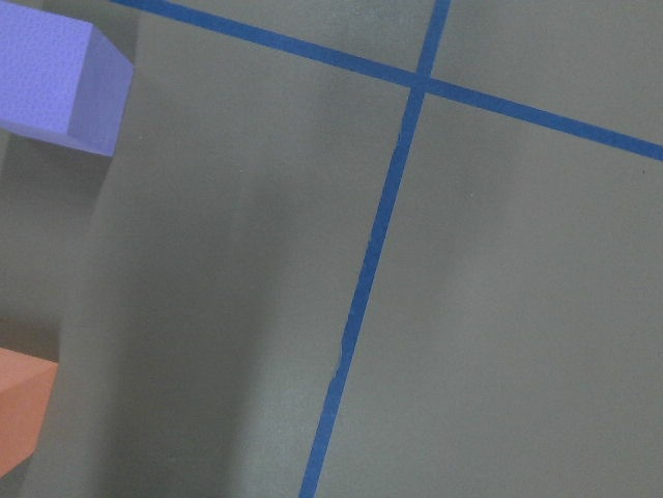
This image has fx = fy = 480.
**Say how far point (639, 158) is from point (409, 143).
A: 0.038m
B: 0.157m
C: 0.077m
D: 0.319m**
B

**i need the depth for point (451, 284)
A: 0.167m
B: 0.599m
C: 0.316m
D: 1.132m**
C

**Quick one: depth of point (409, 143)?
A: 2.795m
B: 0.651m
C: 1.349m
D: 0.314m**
D

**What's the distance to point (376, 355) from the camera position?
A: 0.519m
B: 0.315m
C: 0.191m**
B

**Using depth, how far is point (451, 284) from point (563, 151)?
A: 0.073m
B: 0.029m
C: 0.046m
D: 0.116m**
D

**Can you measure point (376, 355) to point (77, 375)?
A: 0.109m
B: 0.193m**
B

